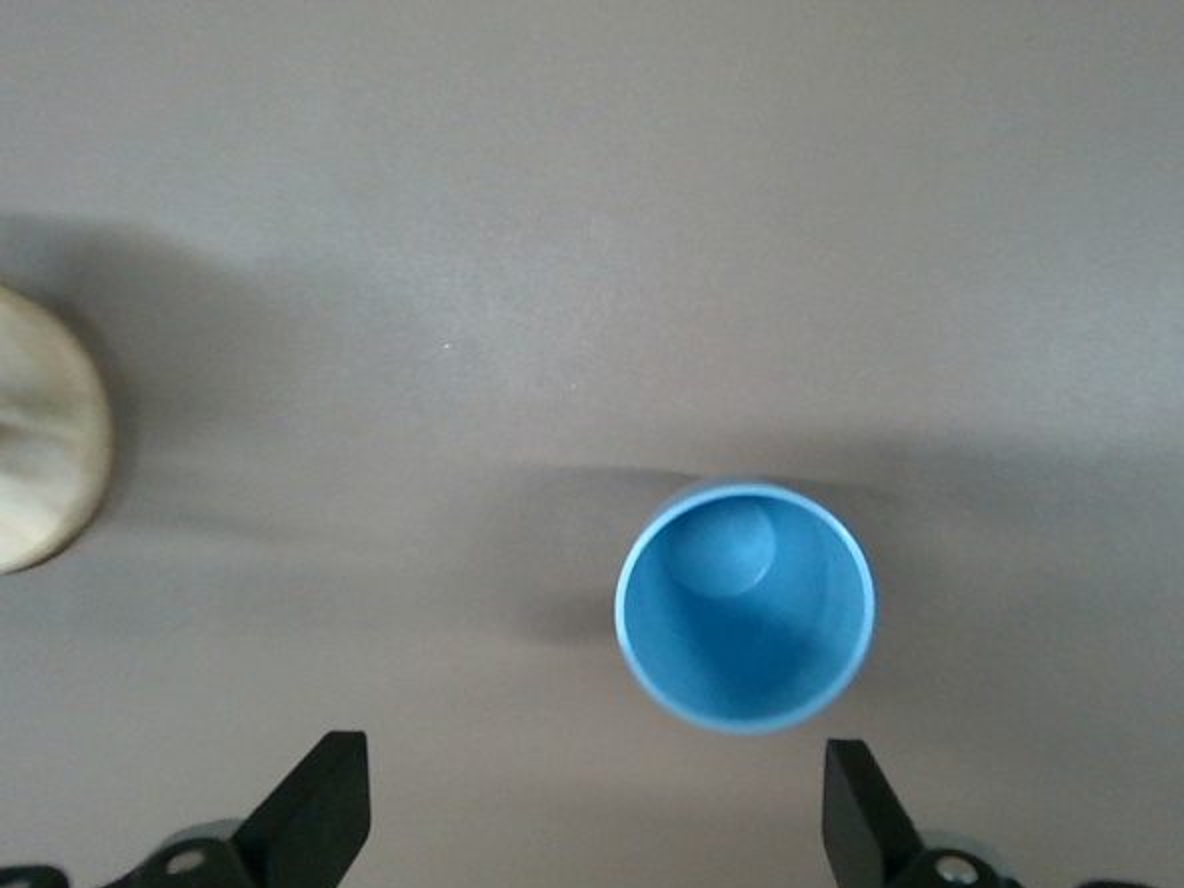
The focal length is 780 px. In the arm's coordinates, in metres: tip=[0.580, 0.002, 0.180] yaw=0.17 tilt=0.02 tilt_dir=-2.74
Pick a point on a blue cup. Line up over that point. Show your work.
Blue cup: pixel (747, 607)
Going straight down, the gripper lands at: (630, 591)
Error right in the picture ≈ 0.051 m
Error up in the picture ≈ -0.006 m
Picture right, in the arm's axes = (cos(yaw), sin(yaw)) = (cos(0.17), sin(0.17)) = (0.986, 0.169)
Picture up, in the arm's axes = (-sin(yaw), cos(yaw)) = (-0.169, 0.986)
Move = error right × picture right + error up × picture up = 0.051 × (0.986, 0.169) + (-0.006) × (-0.169, 0.986) = (0.051, 0.003) m
New position = tip + move = (0.580, 0.002) + (0.051, 0.003) = (0.631, 0.005) m
Distance to move = √(0.051² + 0.003²) = 0.051 m
Already lined up (within 0.02 m)? 0.051 ≥ 0.02, so no
